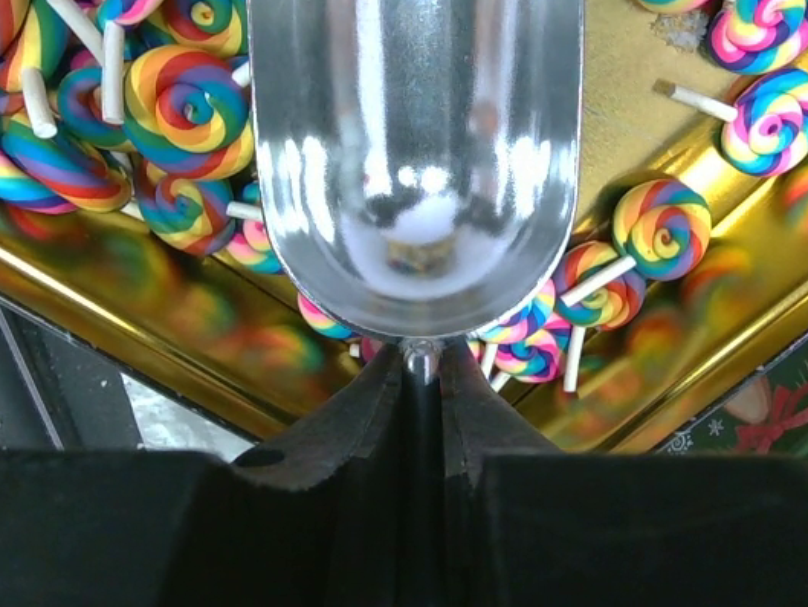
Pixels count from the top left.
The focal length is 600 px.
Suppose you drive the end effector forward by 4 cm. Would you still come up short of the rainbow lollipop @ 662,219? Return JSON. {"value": false}
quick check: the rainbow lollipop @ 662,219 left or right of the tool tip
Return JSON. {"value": "right"}
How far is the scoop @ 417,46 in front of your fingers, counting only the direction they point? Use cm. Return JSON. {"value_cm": 1.6}
